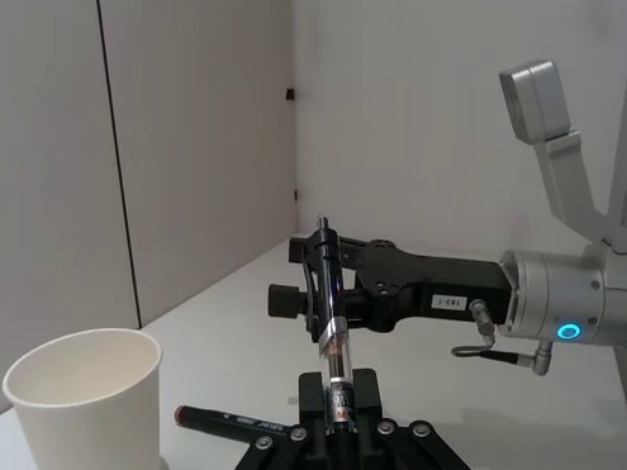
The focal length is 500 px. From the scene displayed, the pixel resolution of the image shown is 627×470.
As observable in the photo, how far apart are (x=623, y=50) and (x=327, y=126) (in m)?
0.436

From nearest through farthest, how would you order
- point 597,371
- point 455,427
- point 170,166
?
point 455,427 → point 597,371 → point 170,166

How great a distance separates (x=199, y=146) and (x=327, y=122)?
269 millimetres

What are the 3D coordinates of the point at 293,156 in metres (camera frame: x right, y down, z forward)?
(-0.036, -0.138, 0.875)

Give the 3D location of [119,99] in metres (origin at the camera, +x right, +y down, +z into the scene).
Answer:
(-0.200, -0.140, 0.510)

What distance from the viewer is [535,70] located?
269 mm

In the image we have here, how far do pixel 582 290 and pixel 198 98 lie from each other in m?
0.491

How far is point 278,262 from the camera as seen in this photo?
31.16 inches

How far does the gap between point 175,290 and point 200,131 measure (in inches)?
8.07

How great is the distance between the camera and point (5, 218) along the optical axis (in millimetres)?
418

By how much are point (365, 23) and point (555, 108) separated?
54.9 centimetres

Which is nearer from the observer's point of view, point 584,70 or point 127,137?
point 127,137

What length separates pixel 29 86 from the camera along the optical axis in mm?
420

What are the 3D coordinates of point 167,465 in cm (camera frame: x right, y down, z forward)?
(-11.0, 17.4, 38.0)

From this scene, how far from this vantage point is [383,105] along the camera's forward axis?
786 millimetres

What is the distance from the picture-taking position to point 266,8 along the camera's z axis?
734 millimetres

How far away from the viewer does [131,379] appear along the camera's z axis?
0.343m

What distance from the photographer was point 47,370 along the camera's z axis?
1.057ft

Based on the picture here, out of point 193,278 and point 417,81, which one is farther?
point 417,81

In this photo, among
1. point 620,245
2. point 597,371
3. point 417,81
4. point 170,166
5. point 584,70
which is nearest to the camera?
point 620,245

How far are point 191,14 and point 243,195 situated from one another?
0.861ft

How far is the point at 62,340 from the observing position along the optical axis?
33.2 cm

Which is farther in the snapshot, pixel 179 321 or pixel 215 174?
pixel 215 174
